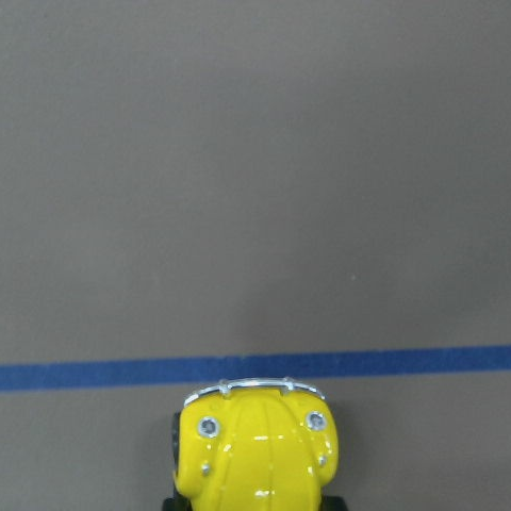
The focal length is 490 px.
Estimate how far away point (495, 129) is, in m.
0.193
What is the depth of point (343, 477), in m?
0.195
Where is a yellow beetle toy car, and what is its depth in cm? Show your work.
Location: (253, 439)
Edges: (172, 444), (338, 444)
Span in pixels = 338 - 172 = 166 px
Real span: about 4.7 cm
Distance from the camera = focal length * real span / span in pixels = 490 * 4.7 / 166 = 13.9 cm
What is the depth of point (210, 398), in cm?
14.7
